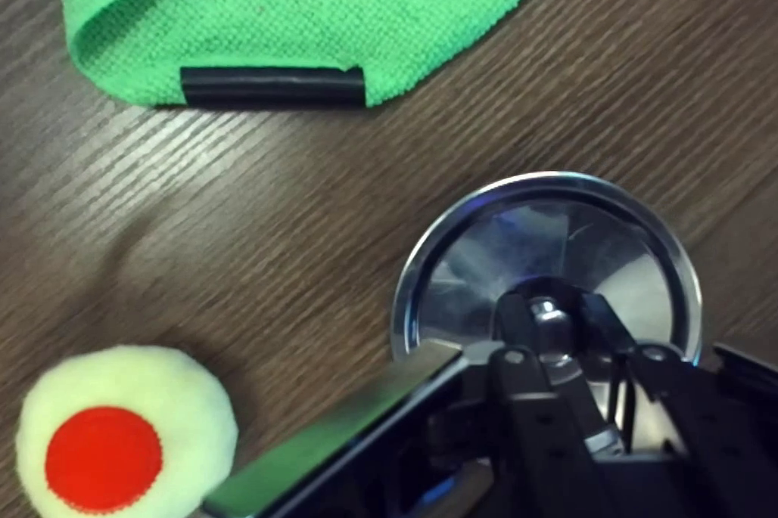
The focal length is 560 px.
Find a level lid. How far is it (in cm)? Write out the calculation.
Location: (546, 234)
Opposite edges: (405, 264), (694, 268)
Size in the image = √((694 − 405)² + (268 − 264)²) = 289 px
True size ≈ 9.5 cm
Distance = focal length × true size ÷ size in the image = 560 × 9.5 ÷ 289 = 18.4 cm
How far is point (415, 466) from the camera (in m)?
0.111
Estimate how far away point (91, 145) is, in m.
0.160
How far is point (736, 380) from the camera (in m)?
0.125
